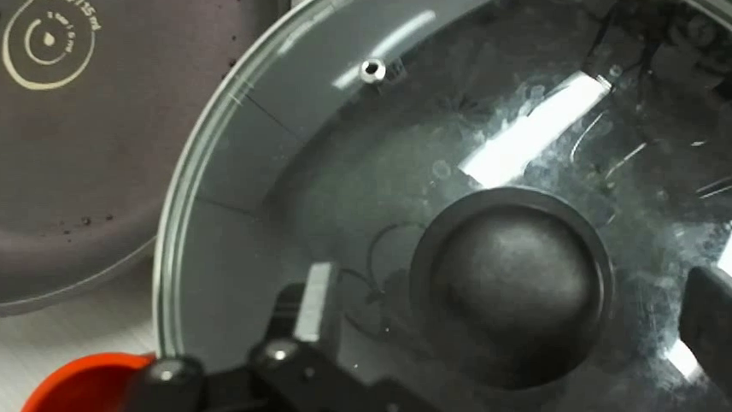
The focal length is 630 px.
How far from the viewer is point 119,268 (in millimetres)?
301

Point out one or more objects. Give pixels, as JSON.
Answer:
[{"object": "black knob", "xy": [515, 284]}]

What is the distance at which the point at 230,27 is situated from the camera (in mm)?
351

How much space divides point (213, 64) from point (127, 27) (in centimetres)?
5.7

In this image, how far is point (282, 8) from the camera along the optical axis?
1.089ft

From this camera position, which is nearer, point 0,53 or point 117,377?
point 117,377

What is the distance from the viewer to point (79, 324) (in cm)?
34.8

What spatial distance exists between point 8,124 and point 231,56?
0.449ft

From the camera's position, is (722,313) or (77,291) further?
(77,291)

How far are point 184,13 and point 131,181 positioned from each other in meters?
0.098

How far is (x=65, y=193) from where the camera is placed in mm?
360

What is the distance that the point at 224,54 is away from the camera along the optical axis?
34.9cm

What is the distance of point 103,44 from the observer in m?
0.364

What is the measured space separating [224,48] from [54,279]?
0.492ft

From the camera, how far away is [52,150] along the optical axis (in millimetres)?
362

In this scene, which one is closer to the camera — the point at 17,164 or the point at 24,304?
the point at 24,304

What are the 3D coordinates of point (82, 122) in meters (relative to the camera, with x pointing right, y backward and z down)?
(-0.159, -0.361, -0.047)

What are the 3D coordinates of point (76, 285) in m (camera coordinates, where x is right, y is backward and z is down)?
(-0.136, -0.300, 0.038)
